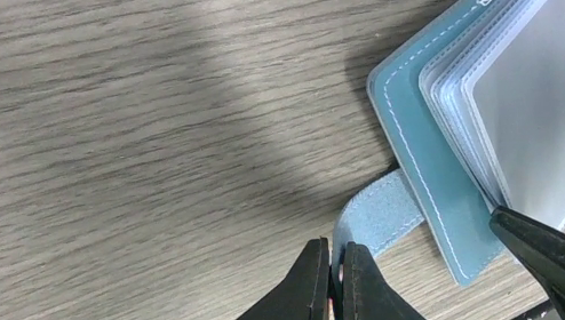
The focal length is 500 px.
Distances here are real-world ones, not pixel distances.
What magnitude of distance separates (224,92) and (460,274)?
0.360 ft

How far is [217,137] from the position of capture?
134 mm

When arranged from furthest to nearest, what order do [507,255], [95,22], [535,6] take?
[507,255], [535,6], [95,22]

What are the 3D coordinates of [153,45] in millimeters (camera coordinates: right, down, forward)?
(-29, -26, 119)

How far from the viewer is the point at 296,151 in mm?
145

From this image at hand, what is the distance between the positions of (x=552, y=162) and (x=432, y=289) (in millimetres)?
71

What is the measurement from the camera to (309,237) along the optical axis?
160 millimetres

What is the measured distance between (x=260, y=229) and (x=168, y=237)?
0.088 feet

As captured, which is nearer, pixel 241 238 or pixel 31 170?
pixel 31 170

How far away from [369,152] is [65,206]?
8.6cm

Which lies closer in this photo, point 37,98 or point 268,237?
point 37,98

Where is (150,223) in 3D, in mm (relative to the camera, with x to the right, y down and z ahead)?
(-35, 17, 137)

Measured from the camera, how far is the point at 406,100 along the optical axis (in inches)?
5.33

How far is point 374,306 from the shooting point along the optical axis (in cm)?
9.0

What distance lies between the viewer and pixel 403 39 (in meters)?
0.143

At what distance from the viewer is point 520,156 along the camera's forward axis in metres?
0.150

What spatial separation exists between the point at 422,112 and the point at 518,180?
0.044m

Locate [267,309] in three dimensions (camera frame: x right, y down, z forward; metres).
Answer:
(-0.003, 0.028, 0.092)

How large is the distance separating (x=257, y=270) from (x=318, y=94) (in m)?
0.059

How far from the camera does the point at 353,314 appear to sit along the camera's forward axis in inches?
3.45

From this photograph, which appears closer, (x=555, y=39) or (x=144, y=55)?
(x=144, y=55)

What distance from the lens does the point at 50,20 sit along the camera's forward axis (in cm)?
11.0

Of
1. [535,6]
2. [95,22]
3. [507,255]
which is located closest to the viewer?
[95,22]
